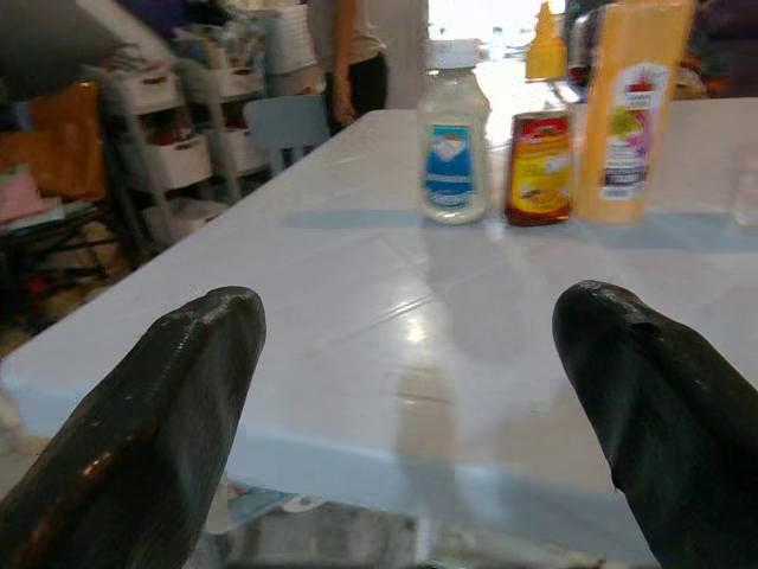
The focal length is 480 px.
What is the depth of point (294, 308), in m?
0.316
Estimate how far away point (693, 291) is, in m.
0.297
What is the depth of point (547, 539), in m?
0.204
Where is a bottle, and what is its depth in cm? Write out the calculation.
Location: (454, 112)
Opposite edges: (454, 40), (454, 223)
Size in pixels = 223 − 40 = 183 px
Real size ≈ 13.6 cm
Distance = focal length × real size / size in pixels = 480 × 13.6 / 183 = 35.7 cm
